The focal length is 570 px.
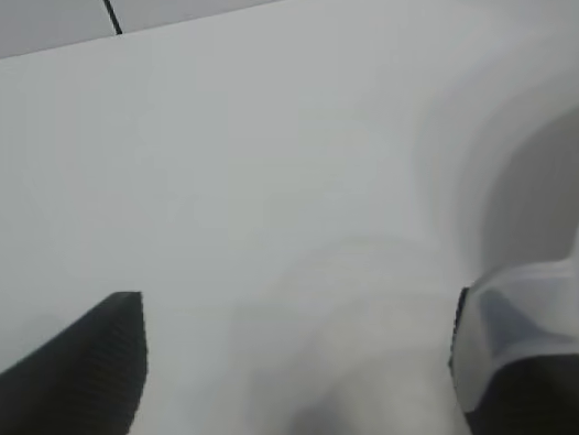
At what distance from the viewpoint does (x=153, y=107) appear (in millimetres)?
302

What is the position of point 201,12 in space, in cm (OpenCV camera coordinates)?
(-5.5, -12.9, 35.6)

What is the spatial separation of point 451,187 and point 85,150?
177 mm

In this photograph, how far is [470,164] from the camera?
239mm

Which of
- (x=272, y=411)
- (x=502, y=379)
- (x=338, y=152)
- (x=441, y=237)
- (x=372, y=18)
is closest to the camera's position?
(x=502, y=379)

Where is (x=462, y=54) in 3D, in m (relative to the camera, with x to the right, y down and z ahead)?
(0.091, -0.086, 0.295)

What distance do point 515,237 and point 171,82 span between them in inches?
7.93

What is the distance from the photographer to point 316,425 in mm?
175

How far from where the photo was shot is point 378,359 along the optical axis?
18.5 centimetres

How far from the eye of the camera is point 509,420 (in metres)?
0.097

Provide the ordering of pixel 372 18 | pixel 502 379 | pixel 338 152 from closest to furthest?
pixel 502 379 → pixel 338 152 → pixel 372 18

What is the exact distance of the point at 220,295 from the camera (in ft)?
0.700

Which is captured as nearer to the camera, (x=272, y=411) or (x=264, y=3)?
(x=272, y=411)

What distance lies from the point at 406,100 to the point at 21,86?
0.724 ft

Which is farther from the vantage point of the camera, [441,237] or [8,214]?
[8,214]

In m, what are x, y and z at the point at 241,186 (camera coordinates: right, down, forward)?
(-0.021, -0.014, 0.252)

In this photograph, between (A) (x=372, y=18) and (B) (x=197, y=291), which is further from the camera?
(A) (x=372, y=18)

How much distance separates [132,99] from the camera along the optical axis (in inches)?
12.19

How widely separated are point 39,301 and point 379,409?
0.136m

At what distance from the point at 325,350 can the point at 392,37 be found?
196mm

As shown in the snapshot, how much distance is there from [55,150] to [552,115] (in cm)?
23.8

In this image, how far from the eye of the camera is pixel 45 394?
0.269 ft

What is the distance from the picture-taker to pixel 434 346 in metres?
0.185
